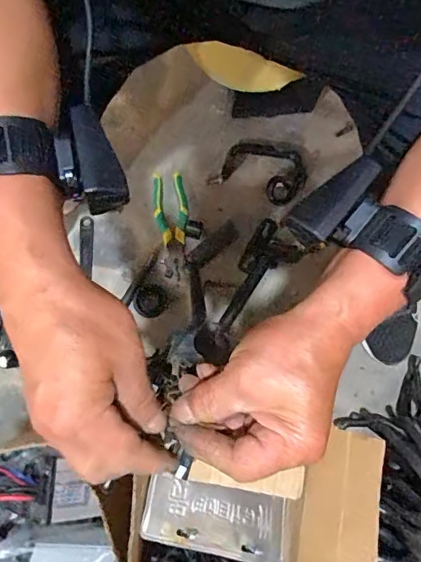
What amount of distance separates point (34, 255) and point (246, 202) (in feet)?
2.02

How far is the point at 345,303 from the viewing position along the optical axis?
285 mm

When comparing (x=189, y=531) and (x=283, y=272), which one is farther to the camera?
(x=283, y=272)

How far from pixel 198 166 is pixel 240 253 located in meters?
0.18

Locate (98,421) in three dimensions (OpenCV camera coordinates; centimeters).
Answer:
(-5.9, 7.4, 24.2)

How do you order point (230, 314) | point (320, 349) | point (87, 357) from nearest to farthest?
point (87, 357) → point (320, 349) → point (230, 314)

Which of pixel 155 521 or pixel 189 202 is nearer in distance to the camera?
pixel 155 521

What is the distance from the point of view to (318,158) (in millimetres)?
843

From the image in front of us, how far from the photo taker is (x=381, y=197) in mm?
326

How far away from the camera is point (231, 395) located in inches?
10.69

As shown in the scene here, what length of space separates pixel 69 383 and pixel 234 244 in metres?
0.60

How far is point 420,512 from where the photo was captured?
60.2 cm

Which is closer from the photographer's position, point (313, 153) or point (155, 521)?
point (155, 521)

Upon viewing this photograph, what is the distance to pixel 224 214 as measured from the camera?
0.83m

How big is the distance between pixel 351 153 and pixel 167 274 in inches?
15.68

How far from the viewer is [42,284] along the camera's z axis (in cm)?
24.6

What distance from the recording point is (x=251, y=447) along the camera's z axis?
264 millimetres

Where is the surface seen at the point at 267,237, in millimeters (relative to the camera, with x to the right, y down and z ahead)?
(101, -77, 813)

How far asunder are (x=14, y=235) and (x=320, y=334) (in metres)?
0.19

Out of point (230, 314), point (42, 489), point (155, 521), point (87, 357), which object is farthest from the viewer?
point (230, 314)

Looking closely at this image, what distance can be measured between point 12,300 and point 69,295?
0.03 meters

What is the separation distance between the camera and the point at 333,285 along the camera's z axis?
0.957 ft

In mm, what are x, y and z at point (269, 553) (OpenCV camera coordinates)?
(66, 305, 517)
